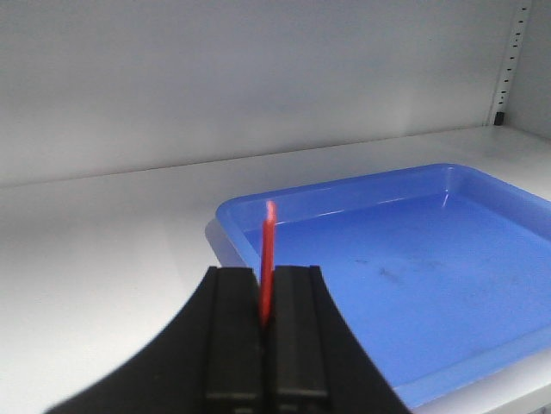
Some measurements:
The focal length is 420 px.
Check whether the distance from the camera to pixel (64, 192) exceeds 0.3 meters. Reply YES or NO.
YES
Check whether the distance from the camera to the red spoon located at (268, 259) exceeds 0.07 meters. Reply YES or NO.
YES
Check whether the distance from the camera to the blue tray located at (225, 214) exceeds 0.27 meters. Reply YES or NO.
YES
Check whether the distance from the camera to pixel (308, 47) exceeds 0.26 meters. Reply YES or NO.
YES
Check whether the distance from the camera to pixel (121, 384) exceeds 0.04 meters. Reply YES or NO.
YES
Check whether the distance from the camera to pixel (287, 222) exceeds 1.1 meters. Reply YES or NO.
NO
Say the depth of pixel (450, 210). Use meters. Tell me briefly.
The depth is 0.479 meters.
